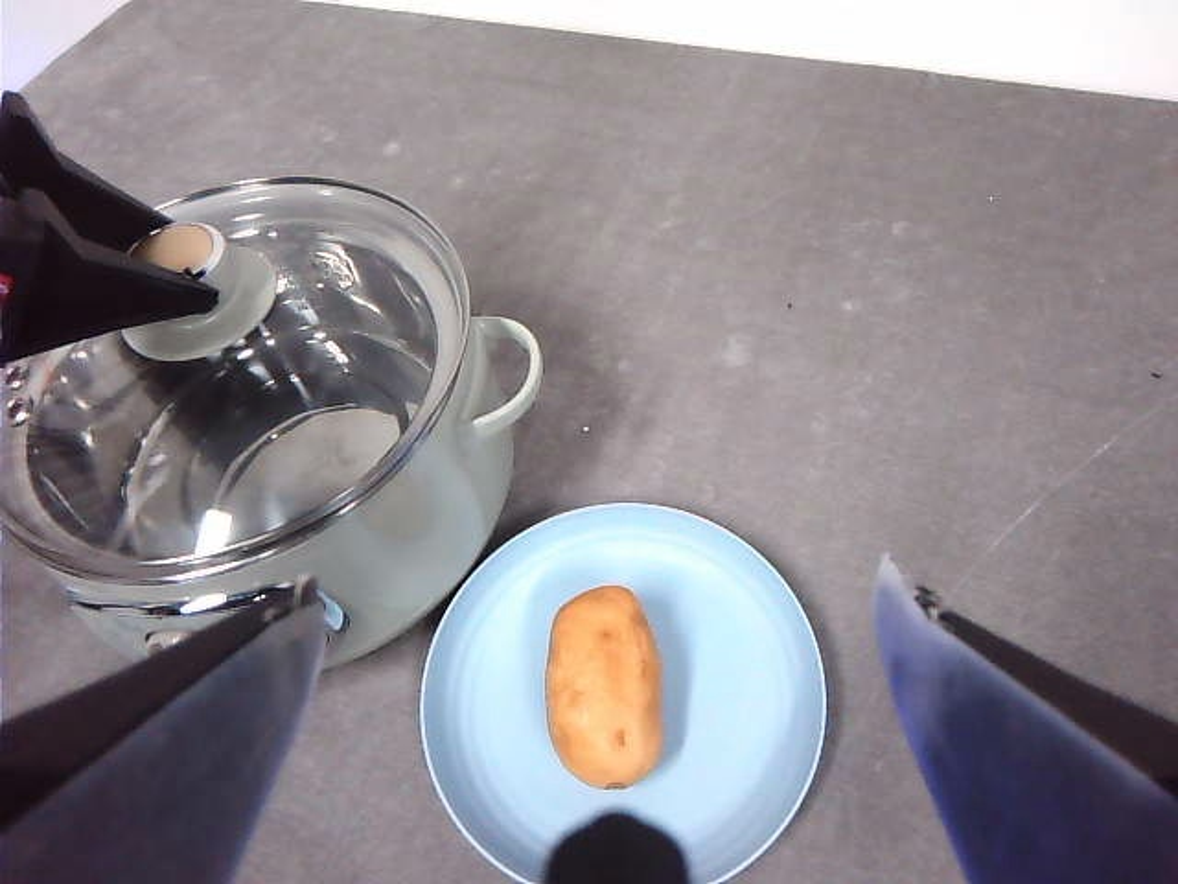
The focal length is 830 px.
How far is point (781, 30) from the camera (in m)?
0.724
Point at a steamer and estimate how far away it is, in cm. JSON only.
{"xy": [440, 498], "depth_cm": 40.3}
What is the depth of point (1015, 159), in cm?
62.5
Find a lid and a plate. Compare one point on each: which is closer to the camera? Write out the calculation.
Lid: at (311, 367), depth ≈ 51.6 cm
Plate: at (737, 682), depth ≈ 42.5 cm
Compare the depths: 42.5 < 51.6
Closer: plate
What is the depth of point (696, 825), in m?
0.390
